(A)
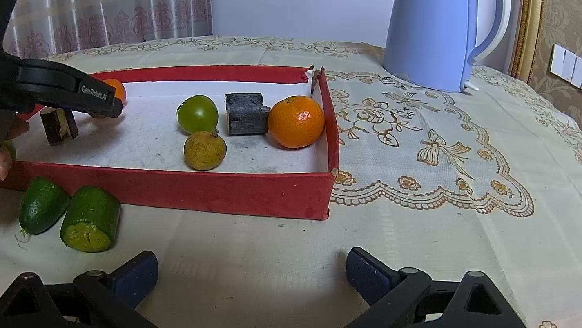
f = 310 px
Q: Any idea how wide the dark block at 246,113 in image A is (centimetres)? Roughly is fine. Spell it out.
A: three centimetres
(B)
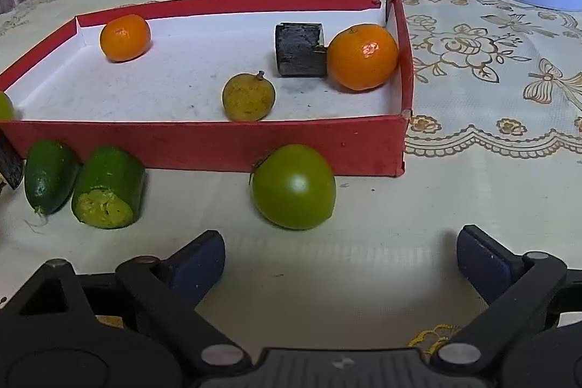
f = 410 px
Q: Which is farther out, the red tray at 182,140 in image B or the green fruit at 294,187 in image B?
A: the red tray
